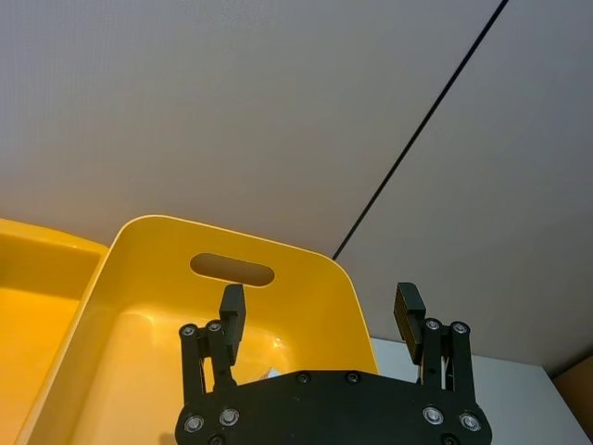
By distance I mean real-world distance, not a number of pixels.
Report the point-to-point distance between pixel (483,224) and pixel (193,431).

Roughly 32.5cm

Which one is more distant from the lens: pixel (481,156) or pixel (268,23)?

Pixel (481,156)

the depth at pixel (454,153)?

Roughly 29.3cm

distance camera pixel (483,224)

Roughly 34.8cm

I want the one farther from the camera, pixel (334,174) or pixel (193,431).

Pixel (334,174)

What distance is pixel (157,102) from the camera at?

Roughly 24.6cm

